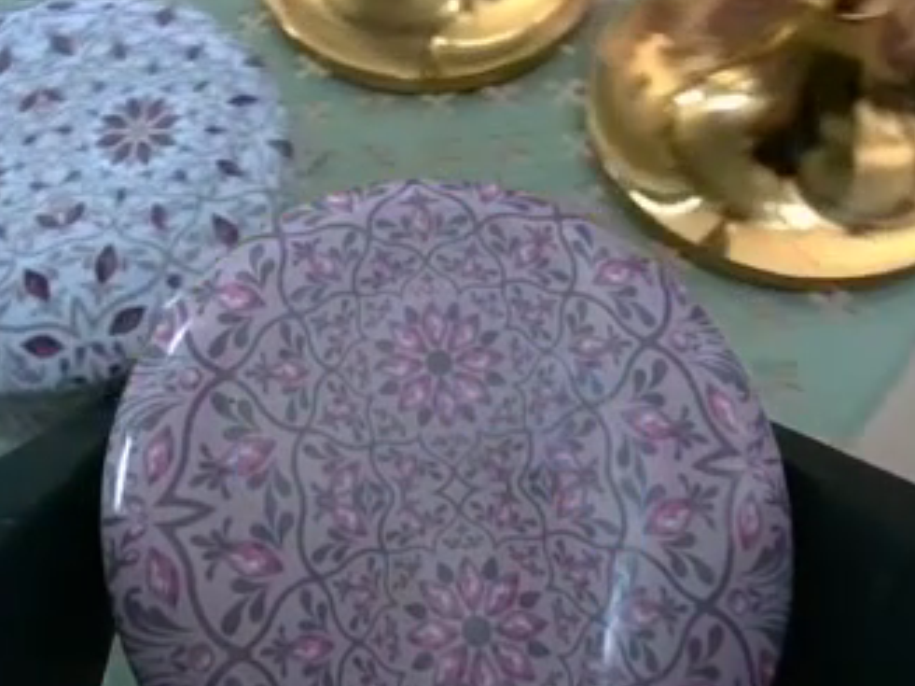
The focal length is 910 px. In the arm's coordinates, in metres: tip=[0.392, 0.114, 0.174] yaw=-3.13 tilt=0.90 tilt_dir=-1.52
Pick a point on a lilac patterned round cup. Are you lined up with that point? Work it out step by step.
Lilac patterned round cup: at (454, 477)
Going straight down, the gripper lands at: (419, 435)
Offset right in the picture ≈ 0.001 m
Offset up in the picture ≈ -0.016 m
Picture right, in the arm's axes = (cos(yaw), sin(yaw)) = (cos(-3.13), sin(-3.13)) = (-1.000, -0.012)
Picture up, in the arm's axes = (-sin(yaw), cos(yaw)) = (0.012, -1.000)
Move = offset right · picture right + offset up · picture up = 0.001 · (-1.000, -0.012) + (-0.016) · (0.012, -1.000) = (-0.001, 0.016) m
Goal = tip + move = (0.392, 0.114) + (-0.001, 0.016) = (0.391, 0.130) m
Distance to move = √((-0.001)² + 0.016²) = 0.016 m
Lined up (within 0.02 m)? 0.016 < 0.02, so yes
